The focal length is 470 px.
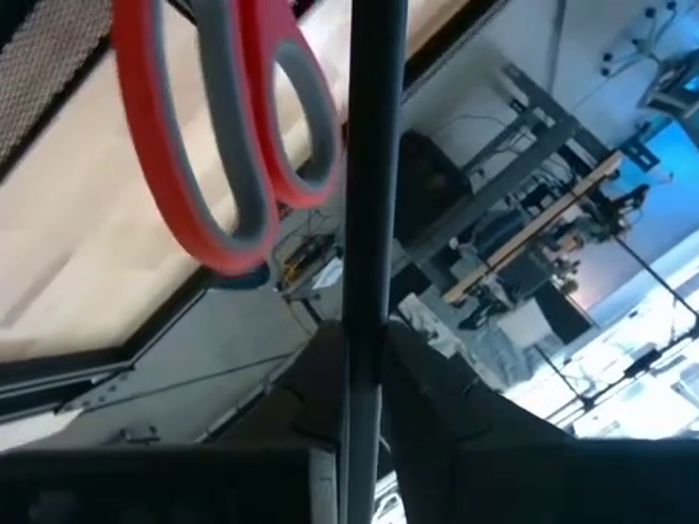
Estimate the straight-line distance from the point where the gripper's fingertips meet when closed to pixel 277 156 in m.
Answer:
0.052

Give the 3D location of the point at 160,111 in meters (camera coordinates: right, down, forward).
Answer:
(-0.036, -0.029, 0.089)

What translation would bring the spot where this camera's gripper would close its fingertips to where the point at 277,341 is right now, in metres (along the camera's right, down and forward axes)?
(-0.704, 0.746, 4.451)

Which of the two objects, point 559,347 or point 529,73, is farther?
point 559,347

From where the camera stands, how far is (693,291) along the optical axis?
3.693m

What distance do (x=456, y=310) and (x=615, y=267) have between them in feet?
4.703

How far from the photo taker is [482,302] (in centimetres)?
310.9

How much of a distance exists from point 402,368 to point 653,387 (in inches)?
173.87

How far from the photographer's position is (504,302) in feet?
9.893

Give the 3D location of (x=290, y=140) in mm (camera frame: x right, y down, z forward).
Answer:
(-48, -97, 379)

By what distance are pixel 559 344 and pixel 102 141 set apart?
403.6 cm

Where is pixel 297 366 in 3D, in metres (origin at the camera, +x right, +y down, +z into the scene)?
(-0.009, 0.018, 0.080)

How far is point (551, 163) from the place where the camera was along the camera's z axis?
2901 mm

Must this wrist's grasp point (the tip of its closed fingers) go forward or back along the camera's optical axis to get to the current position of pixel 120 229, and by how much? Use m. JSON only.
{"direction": "forward", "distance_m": 0.221}

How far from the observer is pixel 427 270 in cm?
303.7

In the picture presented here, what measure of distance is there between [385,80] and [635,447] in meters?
0.073

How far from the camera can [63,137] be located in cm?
24.0

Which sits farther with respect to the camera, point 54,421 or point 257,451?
point 54,421

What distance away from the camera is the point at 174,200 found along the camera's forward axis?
0.094 m

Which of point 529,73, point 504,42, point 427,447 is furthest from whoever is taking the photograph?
point 529,73

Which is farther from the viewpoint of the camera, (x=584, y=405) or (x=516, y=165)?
(x=584, y=405)

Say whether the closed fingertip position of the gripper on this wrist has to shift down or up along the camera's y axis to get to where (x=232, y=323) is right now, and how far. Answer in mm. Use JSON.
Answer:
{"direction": "down", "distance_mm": 437}

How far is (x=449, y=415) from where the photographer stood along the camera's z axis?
0.067m

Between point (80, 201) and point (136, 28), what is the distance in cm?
23.6

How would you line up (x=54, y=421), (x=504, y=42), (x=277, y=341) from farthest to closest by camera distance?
(x=277, y=341) > (x=504, y=42) > (x=54, y=421)

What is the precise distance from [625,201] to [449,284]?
44.26 inches

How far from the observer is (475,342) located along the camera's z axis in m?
3.632
